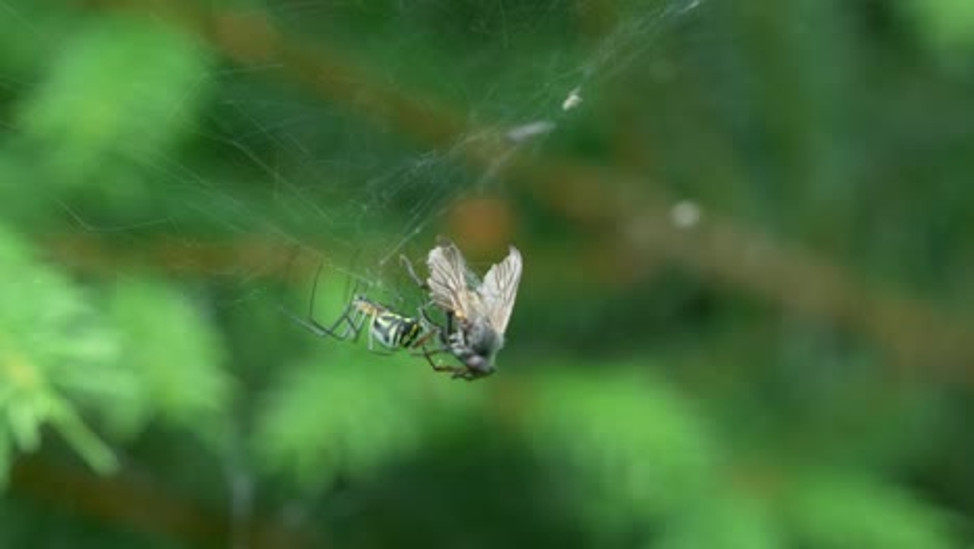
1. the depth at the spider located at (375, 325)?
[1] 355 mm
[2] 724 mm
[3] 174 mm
3
